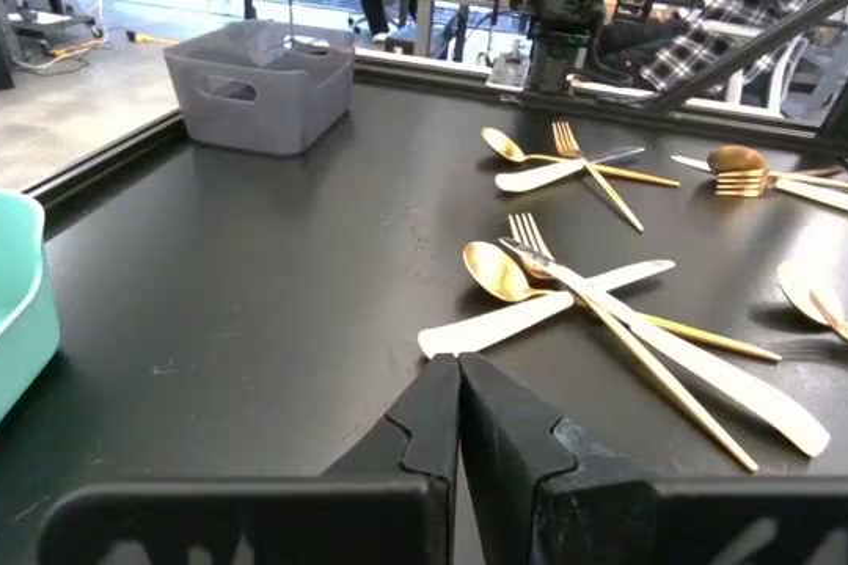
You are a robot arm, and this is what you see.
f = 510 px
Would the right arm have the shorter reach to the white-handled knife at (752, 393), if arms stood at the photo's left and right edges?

yes

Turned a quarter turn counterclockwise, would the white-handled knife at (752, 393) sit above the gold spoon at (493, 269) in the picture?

yes

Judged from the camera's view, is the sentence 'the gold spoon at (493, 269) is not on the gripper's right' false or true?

false

